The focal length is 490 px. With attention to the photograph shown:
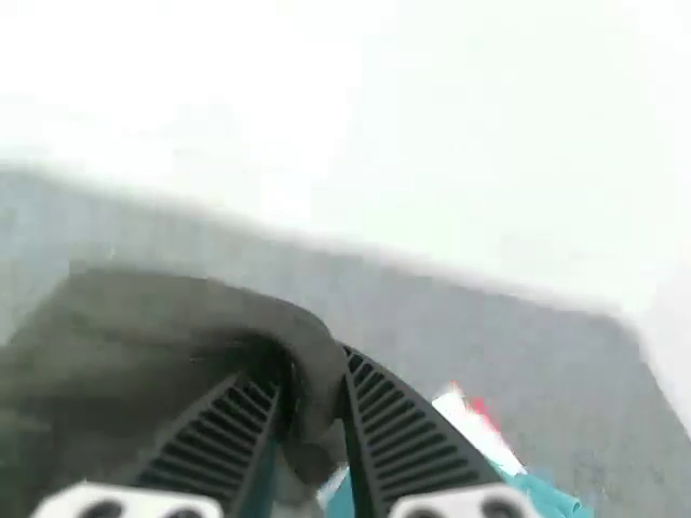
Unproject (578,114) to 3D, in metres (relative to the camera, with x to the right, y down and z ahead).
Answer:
(0.252, -0.164, 0.554)

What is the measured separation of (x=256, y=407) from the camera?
100mm

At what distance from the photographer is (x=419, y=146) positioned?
1.895ft

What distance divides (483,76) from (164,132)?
368mm

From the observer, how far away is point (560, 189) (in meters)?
0.611

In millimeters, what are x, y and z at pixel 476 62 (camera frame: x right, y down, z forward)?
(129, -212, 523)

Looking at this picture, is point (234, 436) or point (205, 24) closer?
point (234, 436)

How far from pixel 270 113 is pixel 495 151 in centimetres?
26.7

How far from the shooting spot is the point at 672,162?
58.6 cm

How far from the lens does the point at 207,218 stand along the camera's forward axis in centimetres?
59.0

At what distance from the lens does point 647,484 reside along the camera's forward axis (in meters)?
0.481

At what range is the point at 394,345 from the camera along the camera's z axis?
521 millimetres

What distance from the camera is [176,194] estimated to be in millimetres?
605

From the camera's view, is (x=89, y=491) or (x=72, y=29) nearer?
(x=89, y=491)

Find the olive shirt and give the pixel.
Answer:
(141, 345)

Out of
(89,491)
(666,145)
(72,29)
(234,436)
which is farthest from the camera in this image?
(666,145)

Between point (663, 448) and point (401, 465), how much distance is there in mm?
569

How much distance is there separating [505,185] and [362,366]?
1.762 ft
